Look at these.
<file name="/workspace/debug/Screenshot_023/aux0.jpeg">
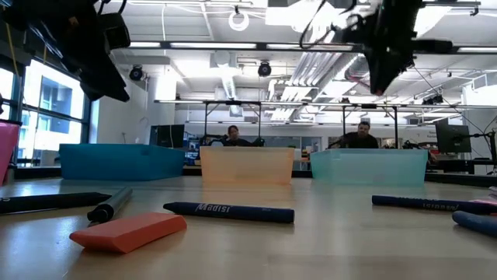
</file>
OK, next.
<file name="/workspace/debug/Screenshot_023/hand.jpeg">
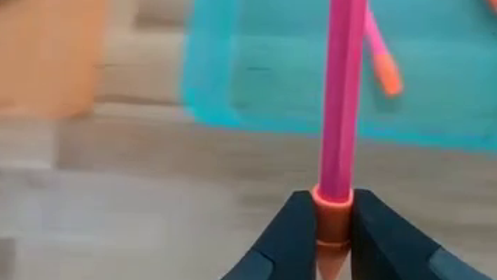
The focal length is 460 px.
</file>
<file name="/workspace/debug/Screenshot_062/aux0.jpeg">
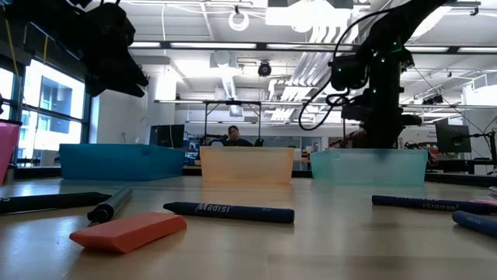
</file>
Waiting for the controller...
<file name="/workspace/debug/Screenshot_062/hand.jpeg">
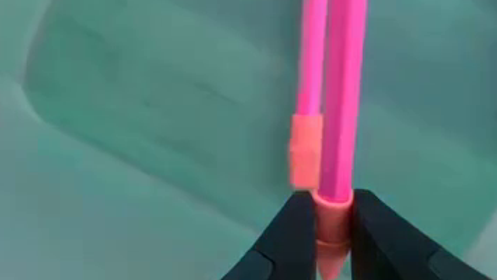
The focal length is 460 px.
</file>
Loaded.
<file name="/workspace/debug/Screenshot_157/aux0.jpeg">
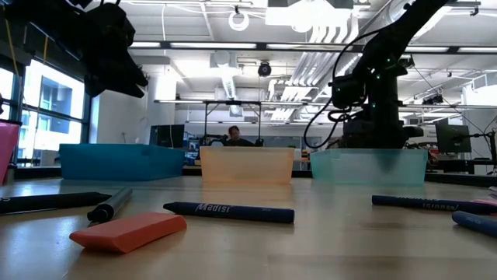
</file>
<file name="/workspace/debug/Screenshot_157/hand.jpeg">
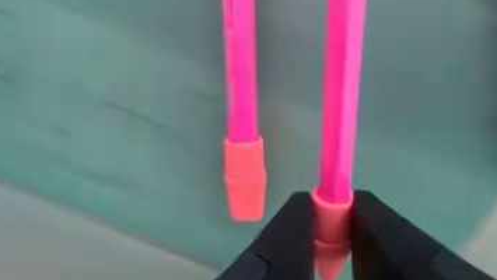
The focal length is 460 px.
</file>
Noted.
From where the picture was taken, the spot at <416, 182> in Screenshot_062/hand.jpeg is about 15.6 centimeters away.
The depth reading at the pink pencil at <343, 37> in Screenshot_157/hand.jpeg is 8.9 centimeters.
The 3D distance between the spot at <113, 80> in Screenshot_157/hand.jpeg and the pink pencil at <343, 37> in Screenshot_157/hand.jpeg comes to 6.9 centimeters.
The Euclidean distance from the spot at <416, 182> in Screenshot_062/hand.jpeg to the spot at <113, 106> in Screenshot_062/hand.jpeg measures 10.8 centimeters.
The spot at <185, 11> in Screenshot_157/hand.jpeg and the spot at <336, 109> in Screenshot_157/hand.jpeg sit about 5.1 centimeters from each other.
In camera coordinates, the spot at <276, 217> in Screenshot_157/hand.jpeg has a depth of 9.0 centimeters.
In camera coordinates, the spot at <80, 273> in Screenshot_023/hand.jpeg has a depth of 29.0 centimeters.
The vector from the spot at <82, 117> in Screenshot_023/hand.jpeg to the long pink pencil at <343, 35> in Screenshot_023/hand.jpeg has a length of 24.9 centimeters.
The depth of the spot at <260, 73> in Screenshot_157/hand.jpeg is 12.4 centimeters.
